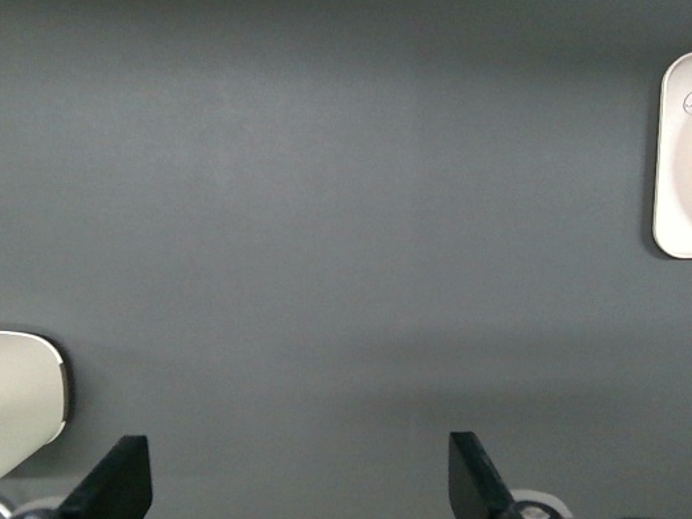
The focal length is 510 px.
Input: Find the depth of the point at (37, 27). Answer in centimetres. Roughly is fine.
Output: The depth is 55 cm.
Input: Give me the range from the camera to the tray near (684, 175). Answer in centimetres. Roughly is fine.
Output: It's about 57 cm away.
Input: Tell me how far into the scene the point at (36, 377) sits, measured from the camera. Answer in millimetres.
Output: It's about 536 mm away.
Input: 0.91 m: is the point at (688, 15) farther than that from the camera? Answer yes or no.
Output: no
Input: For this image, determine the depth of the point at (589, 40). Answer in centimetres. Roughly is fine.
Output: Roughly 56 cm.
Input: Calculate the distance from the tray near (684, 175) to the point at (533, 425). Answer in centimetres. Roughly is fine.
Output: I'd say 33 cm.
